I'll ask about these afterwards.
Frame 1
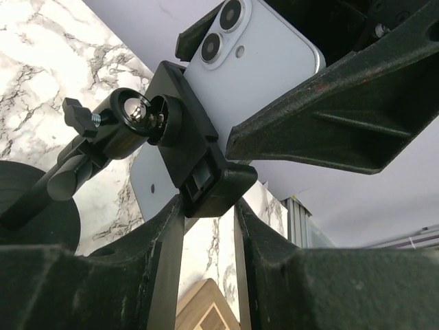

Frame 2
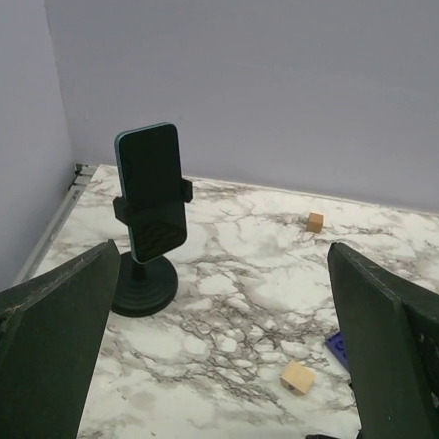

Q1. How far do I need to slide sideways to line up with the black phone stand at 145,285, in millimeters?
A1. That's 127mm to the left.

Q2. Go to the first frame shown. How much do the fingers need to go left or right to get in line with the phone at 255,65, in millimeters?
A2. I'd say 21mm to the right.

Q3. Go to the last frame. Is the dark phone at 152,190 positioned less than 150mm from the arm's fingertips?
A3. no

